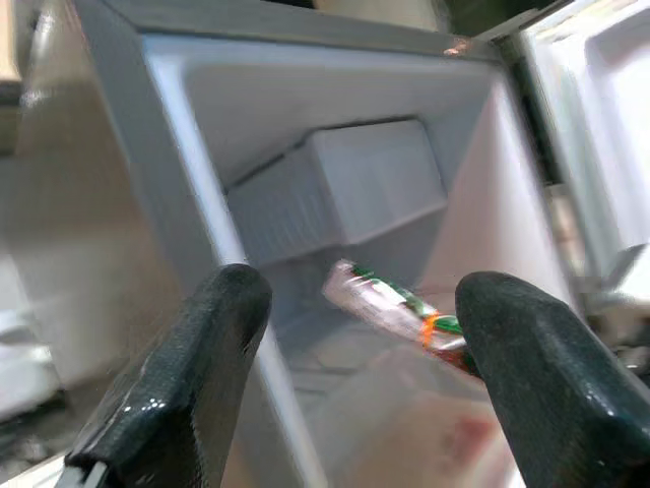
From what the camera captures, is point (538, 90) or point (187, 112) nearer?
point (187, 112)

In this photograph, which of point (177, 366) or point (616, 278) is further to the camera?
point (616, 278)

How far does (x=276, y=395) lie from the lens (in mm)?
180

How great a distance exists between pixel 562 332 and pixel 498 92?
0.42 meters

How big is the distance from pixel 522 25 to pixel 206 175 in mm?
348

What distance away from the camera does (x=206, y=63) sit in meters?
0.19

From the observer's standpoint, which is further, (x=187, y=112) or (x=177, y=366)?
(x=187, y=112)

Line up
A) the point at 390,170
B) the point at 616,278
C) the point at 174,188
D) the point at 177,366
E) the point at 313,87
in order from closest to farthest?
the point at 177,366, the point at 174,188, the point at 313,87, the point at 616,278, the point at 390,170

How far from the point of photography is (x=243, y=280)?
9.2 centimetres

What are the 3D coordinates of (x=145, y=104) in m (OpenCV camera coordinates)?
(-0.076, -0.058, 0.168)

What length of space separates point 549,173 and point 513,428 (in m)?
0.38

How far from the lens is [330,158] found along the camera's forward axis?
0.38m

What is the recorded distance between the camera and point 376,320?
279 millimetres

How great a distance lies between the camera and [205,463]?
0.07 m

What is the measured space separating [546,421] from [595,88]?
376 millimetres

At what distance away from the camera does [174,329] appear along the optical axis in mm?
68

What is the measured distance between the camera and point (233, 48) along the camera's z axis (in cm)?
20.0

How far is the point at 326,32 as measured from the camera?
0.797 ft

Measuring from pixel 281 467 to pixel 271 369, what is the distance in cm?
4.4

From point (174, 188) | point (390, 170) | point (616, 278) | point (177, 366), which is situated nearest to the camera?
point (177, 366)

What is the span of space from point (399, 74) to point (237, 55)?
150 millimetres

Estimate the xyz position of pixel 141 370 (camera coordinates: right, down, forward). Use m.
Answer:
(-0.028, 0.019, 0.061)

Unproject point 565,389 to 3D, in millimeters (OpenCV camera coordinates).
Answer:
(35, 22, 61)
